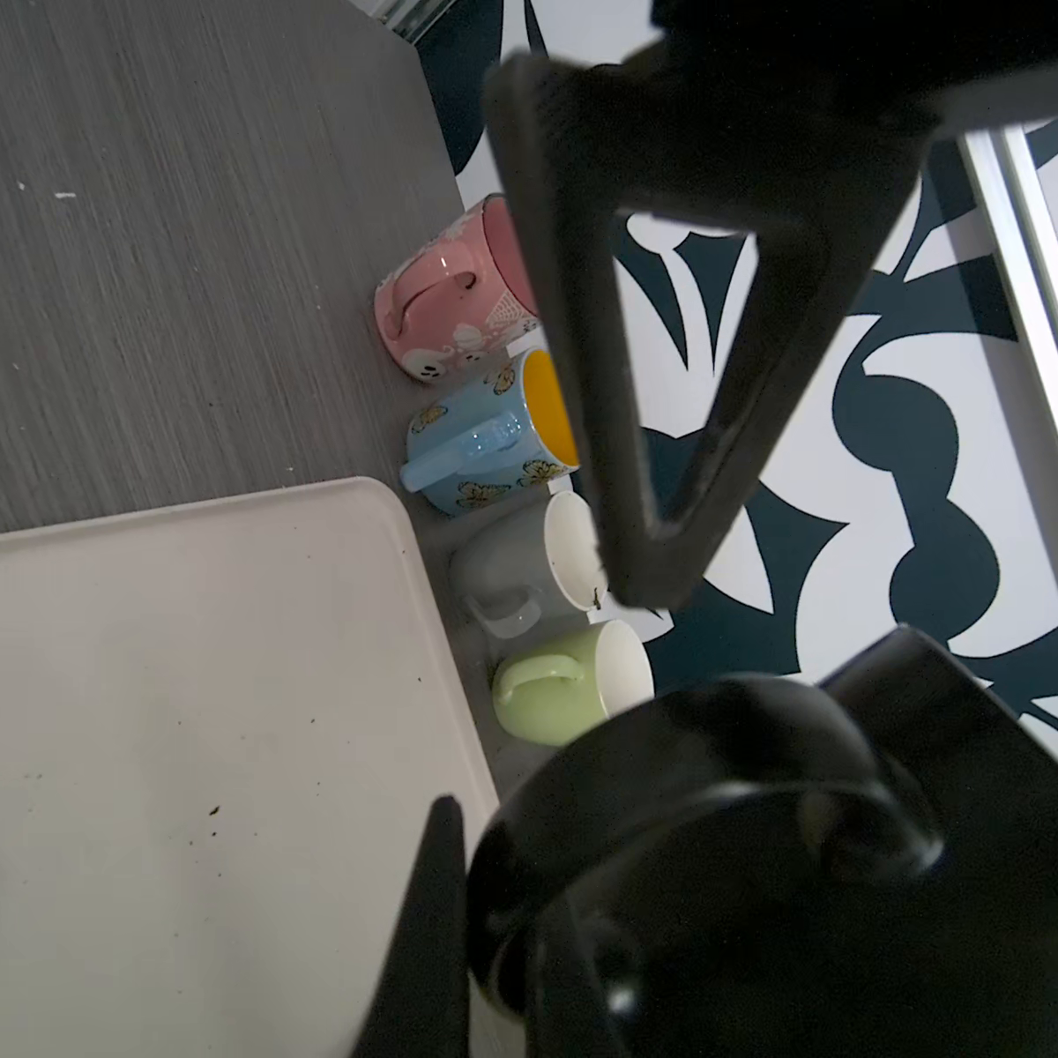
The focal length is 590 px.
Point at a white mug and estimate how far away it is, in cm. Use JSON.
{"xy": [525, 575], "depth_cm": 39.3}
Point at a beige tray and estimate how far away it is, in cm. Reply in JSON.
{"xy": [115, 740], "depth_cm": 25.5}
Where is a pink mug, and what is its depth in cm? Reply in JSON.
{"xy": [455, 302], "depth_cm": 40.6}
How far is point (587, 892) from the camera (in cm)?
10.1
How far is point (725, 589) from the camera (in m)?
0.578
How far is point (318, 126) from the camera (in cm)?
45.6
